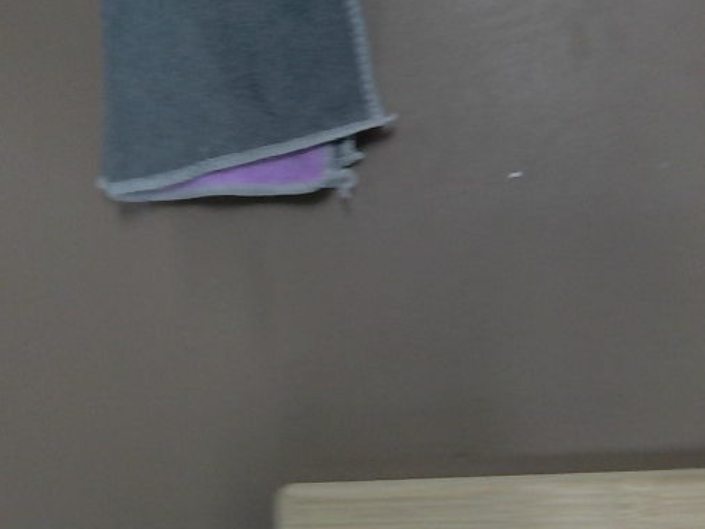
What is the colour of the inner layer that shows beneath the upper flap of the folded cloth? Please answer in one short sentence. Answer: The inner layer is purple.
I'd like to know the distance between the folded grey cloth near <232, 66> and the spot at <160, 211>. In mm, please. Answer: 77
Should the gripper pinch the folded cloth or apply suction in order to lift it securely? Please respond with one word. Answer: Pinch
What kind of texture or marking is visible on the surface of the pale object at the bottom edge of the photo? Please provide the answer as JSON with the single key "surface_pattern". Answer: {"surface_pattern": "wood-like grain"}
